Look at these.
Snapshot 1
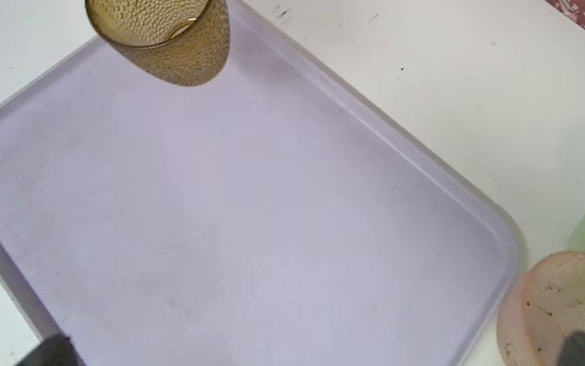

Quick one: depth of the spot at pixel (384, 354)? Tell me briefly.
Estimated at 34.6 cm.
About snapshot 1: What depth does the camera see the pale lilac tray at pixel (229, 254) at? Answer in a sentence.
The pale lilac tray at pixel (229, 254) sits about 37.2 cm away.
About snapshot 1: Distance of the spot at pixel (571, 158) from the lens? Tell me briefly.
Close to 39.3 cm.
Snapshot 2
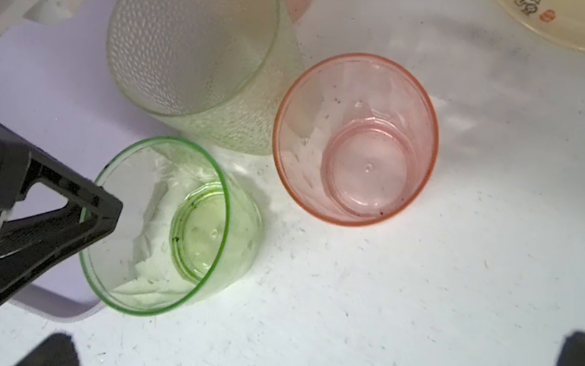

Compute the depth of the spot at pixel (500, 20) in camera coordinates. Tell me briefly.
Approximately 28.0 cm.
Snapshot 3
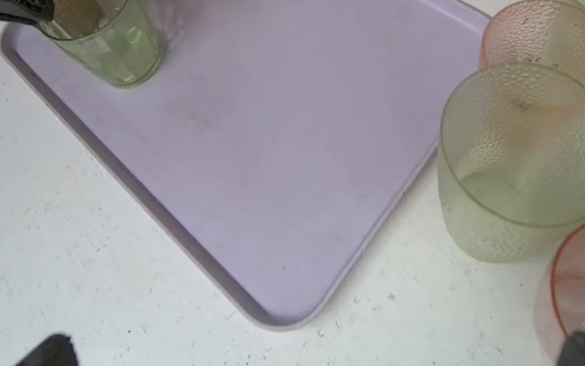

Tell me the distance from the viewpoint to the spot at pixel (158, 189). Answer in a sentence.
Its depth is about 37.4 cm.
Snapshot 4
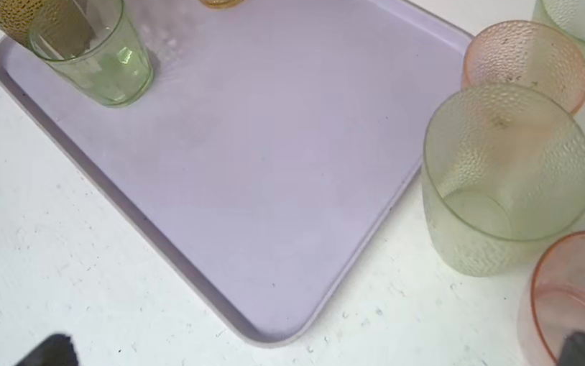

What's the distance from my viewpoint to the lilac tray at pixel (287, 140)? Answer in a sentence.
The camera is 38.1 cm from the lilac tray at pixel (287, 140).
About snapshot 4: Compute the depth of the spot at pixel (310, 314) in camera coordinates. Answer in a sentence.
I'd say 33.4 cm.
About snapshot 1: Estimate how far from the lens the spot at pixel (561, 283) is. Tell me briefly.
28.6 cm.
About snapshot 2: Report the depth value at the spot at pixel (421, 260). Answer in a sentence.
The camera is 27.3 cm from the spot at pixel (421, 260).
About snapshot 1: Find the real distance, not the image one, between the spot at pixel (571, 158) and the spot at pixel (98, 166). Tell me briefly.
Roughly 38.3 cm.
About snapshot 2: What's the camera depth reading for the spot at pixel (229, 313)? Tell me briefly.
Approximately 29.5 cm.
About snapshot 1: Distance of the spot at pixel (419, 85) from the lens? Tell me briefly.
About 42.0 cm.
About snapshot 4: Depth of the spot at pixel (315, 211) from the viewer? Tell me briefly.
Close to 35.7 cm.
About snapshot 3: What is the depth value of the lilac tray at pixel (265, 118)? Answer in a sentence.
That's 37.7 cm.
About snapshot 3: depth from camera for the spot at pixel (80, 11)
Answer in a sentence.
It's about 38.1 cm away.
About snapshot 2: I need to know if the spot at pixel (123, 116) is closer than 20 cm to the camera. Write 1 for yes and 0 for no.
0
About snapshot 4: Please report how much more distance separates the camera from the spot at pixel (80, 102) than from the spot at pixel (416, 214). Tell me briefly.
8.1 cm more distance.
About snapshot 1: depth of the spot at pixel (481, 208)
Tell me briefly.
37.3 cm or so.
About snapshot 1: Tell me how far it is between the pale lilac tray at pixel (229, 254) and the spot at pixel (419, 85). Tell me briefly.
About 20.9 cm.
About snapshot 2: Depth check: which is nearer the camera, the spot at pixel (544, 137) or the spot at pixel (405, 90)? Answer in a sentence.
The spot at pixel (405, 90) is closer to the camera.
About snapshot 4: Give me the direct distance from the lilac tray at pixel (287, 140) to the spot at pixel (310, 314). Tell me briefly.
11.9 cm or so.
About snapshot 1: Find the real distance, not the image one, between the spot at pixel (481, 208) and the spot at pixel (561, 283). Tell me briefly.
Straight line: 9.5 cm.
